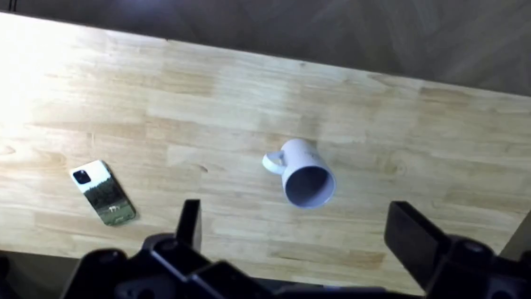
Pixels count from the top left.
<question>Let me know the depth of the table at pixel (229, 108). Report lengths in centimetres.</question>
<answer>62.9 cm</answer>
<question>What does the phone measure lengthwise (centimetres)?</question>
<answer>14.9 cm</answer>
<question>closest to cam between the white mug and the phone?</question>
<answer>the white mug</answer>
<question>Measure the phone at pixel (104, 192) to the table, straight line. Report lengths in centimetres.</question>
<answer>30.9 cm</answer>
